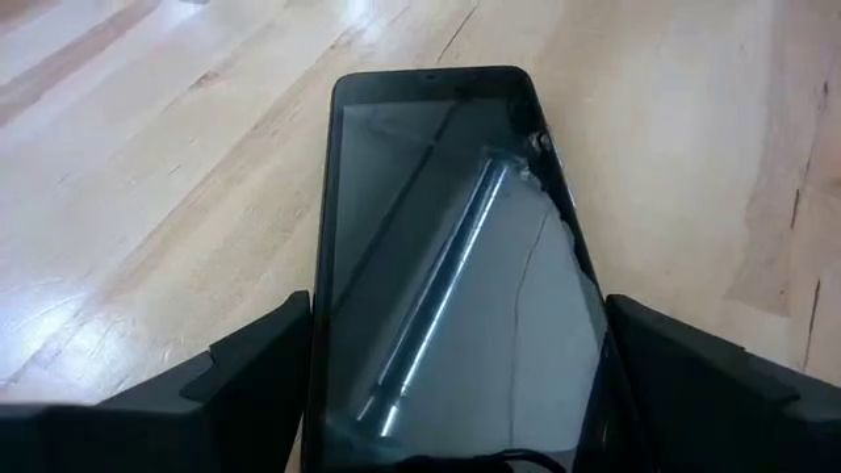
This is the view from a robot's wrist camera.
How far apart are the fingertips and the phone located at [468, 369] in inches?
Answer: 1.0 inches
